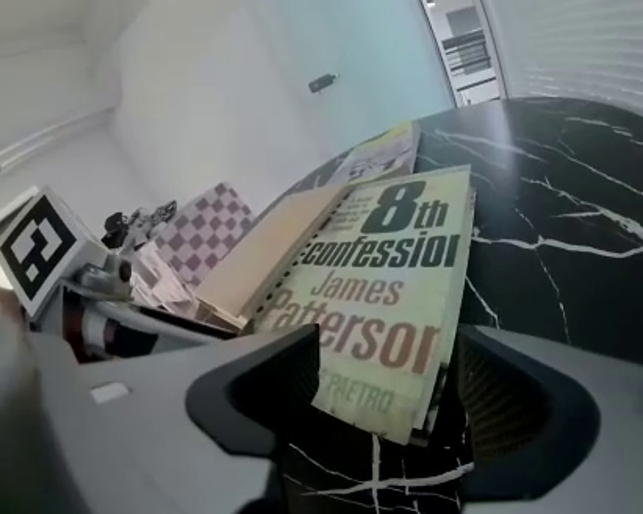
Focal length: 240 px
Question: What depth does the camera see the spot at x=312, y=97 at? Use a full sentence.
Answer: The camera is separated from the spot at x=312, y=97 by 1.440 m.

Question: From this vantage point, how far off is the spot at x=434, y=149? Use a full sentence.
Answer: The spot at x=434, y=149 lies at roughly 0.355 m from the camera.

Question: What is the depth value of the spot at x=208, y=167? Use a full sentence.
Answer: From the viewpoint of this photo, the spot at x=208, y=167 is 2.028 m away.

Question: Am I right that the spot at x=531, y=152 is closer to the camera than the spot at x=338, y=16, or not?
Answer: yes

